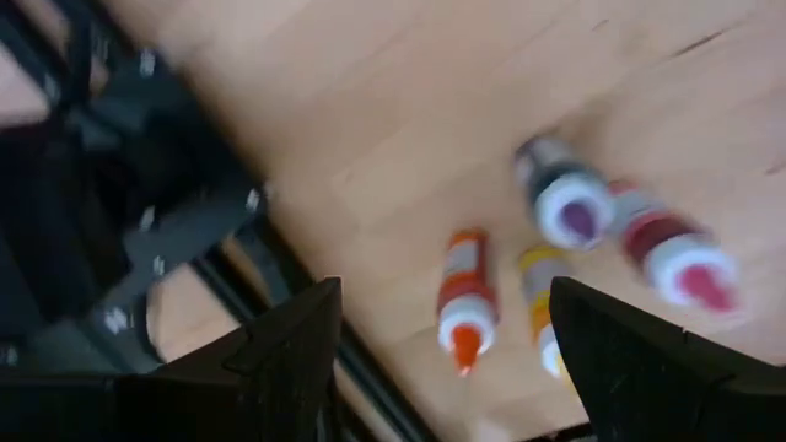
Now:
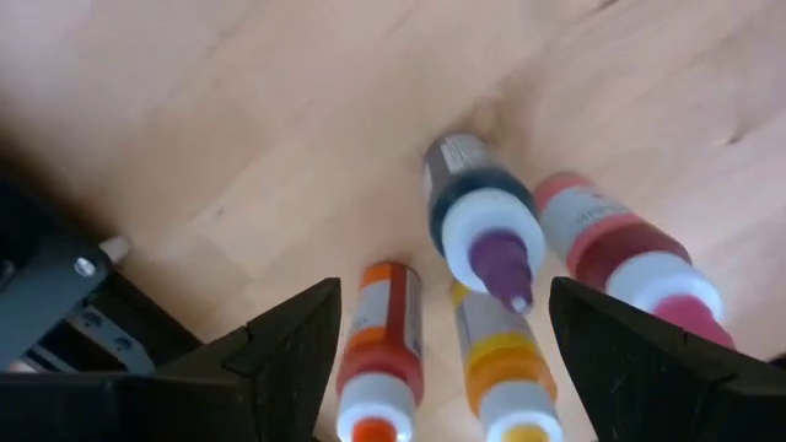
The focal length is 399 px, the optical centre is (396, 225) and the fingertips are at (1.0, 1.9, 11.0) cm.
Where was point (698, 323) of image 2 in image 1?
[709, 284]
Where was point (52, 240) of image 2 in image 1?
[232, 176]
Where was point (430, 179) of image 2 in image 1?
[530, 167]
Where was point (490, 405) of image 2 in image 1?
[547, 334]
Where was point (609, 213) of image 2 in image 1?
[656, 209]
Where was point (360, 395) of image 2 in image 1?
[458, 309]
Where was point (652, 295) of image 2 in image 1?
[679, 264]
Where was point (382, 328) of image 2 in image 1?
[472, 271]
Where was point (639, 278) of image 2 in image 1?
[670, 252]
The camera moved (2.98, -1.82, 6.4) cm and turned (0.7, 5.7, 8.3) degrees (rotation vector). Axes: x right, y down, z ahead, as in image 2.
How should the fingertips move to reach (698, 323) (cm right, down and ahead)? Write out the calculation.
Same point in image 1: (709, 284)
Lens distortion: small
Without the rotation = (709, 284) rotated by (-0.7, -5.7, -8.3) degrees = (655, 245)
Shift in y = 245 - 323 = -78 px
Pixels from centre = 245 - 225 = 20 px
Depth = (focal length * move down - pixels from centre * move ahead) / shift = (399 * (-1.82) - 20 * 6.4) / (-78) = (-726.18 - 128) / (-78) = -854.18 / (-78) = 11.0 cm
Right of the camera: about 8.5 cm
Down from the camera: about 2.7 cm
From the fingertips = (right, down, depth) - fingertips = (8.5, 2.7, 11.0) - (1.0, 1.9, 11.0) = (7.5, 0.8, 0.0) cm
Between the fingers? no
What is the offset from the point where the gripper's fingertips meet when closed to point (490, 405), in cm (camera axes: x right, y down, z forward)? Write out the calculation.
Same point in image 1: (547, 334)
Lens distortion: small
Without the rotation = (547, 334) rotated by (-0.7, -5.7, -8.3) degrees = (517, 316)
Shift in y = 316 - 405 = -89 px
Pixels from centre = 316 - 225 = 91 px
Depth = (focal length * move down - pixels from centre * move ahead) / shift = (399 * (-1.82) - 91 * 6.4) / (-89) = (-726.18 - 582.4) / (-89) = -1308.58 / (-89) = 14.7 cm
Right of the camera = (x - centre x) * depth / focal length = (490 - 396) * 14.7 / 399 = 3.5 cm
Down from the camera = (y - centre y) * depth / focal length = (405 - 225) * 14.7 / 399 = 6.6 cm
From the fingertips = (right, down, depth) - fingertips = (3.5, 6.6, 14.7) - (1.0, 1.9, 11.0) = (2.5, 4.7, 3.7) cm
Between the fingers? no
